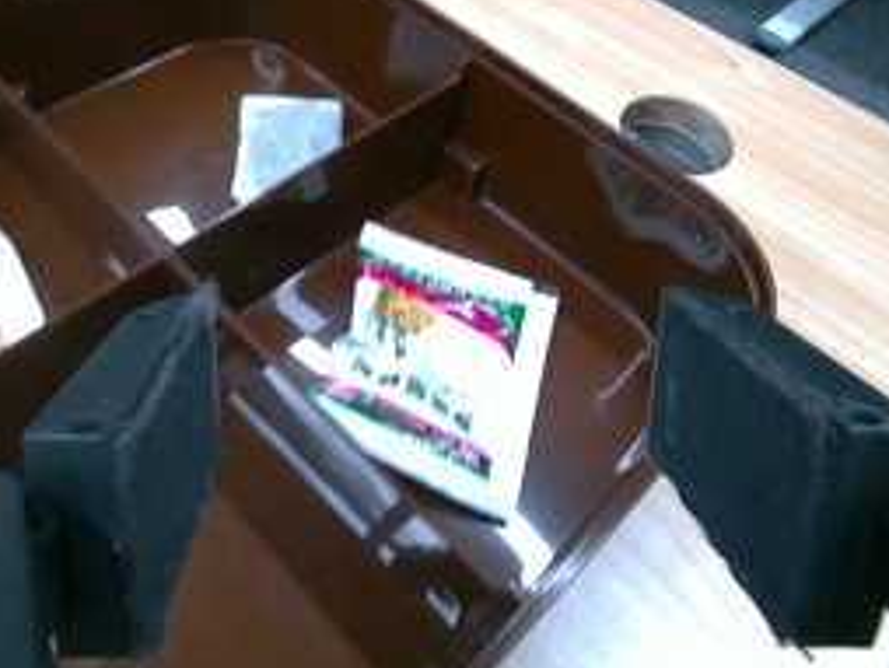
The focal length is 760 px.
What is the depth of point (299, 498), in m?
0.221
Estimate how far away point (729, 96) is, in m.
0.357
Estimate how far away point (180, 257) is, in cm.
20.9
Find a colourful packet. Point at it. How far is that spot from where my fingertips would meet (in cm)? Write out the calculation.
Where the fingertips would meet: pixel (433, 330), depth ~ 11.2 cm
Colourful packet: pixel (428, 386), depth ~ 23.1 cm
Ahead = object depth - fingertip depth = 23.1 - 11.2 = 11.9 cm
Right of the fingertips ~ 0.8 cm
Down from the fingertips ~ 2.4 cm
Straight-line distance = sqrt(ahead**2 + right**2 + down**2) = sqrt(11.9**2 + 0.8**2 + 2.4**2) = 12.2 cm
